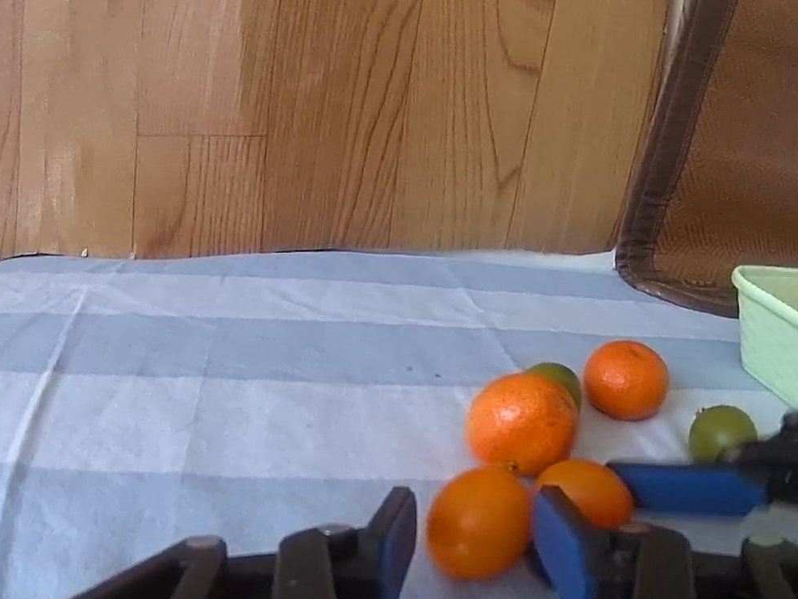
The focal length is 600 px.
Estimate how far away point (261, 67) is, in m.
0.323
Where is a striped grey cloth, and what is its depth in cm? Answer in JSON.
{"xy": [31, 424], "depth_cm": 18.0}
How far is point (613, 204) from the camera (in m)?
0.452
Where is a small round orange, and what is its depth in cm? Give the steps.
Pixel: (628, 379)
Opposite edges: (584, 374), (668, 385)
Span in pixels = √((668 − 584)² + (385 − 374)²) = 85 px
Physical span ≈ 3.8 cm
Depth = focal length × physical span ÷ span in pixels = 600 × 3.8 ÷ 85 = 26.8 cm
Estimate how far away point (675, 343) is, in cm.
35.2
